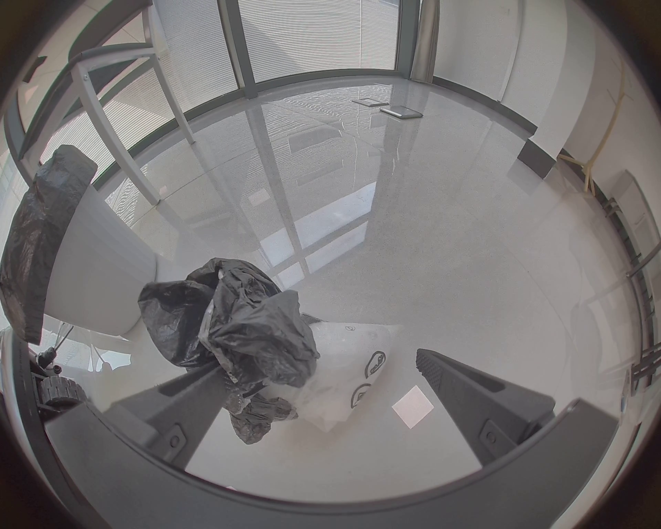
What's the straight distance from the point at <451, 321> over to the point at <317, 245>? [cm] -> 19.5 cm
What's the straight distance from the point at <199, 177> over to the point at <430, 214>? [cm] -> 52.0 cm
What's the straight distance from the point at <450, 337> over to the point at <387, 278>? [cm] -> 10.3 cm
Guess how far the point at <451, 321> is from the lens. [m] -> About 0.180 m from the camera.
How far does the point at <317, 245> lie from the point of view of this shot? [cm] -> Approximately 23.9 cm.
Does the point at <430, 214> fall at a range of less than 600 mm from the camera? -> Yes
